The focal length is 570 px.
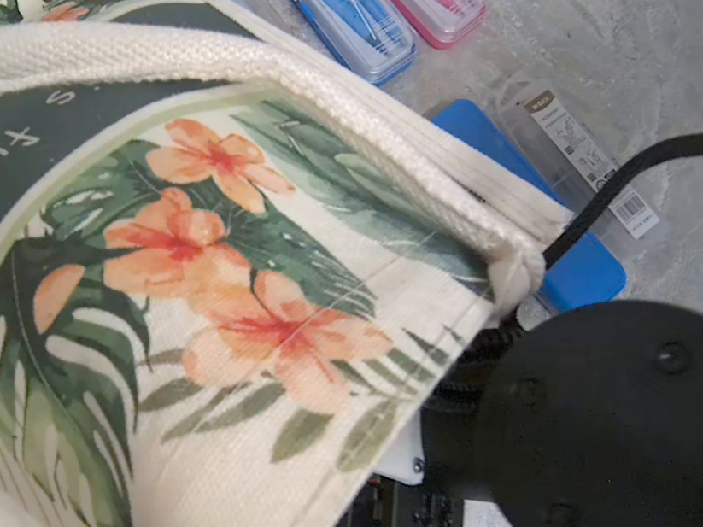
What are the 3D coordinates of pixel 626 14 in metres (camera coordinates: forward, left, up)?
(0.535, -0.197, 0.170)

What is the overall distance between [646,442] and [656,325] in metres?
0.023

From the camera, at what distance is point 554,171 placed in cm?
46.1

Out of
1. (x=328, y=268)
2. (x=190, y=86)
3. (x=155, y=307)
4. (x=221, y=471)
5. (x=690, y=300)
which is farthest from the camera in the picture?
(x=690, y=300)

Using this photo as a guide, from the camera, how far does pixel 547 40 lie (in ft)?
1.652

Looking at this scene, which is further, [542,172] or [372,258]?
[542,172]

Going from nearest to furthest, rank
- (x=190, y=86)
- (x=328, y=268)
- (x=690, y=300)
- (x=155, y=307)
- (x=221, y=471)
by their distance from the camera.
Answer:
(x=221, y=471) < (x=155, y=307) < (x=328, y=268) < (x=190, y=86) < (x=690, y=300)

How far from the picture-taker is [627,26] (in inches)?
20.89

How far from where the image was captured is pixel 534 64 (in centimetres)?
49.2

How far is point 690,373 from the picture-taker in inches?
5.25

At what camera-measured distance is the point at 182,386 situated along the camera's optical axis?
4.48 inches

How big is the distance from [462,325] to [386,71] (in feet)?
1.086

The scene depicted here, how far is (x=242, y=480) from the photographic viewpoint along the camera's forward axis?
0.101m

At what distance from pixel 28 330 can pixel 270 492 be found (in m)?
0.070

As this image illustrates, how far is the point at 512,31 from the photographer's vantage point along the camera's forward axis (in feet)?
1.630

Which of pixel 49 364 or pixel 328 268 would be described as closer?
pixel 49 364

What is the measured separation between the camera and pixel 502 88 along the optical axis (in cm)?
47.5

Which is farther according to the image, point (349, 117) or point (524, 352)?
point (349, 117)

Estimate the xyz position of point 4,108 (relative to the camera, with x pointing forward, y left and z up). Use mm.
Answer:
(161, 104, 44)

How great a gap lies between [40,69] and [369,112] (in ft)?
0.320

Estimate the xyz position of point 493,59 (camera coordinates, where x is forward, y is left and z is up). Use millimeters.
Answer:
(483, -94, 134)

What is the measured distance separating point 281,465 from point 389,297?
0.053 meters

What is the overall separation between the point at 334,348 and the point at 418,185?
62mm
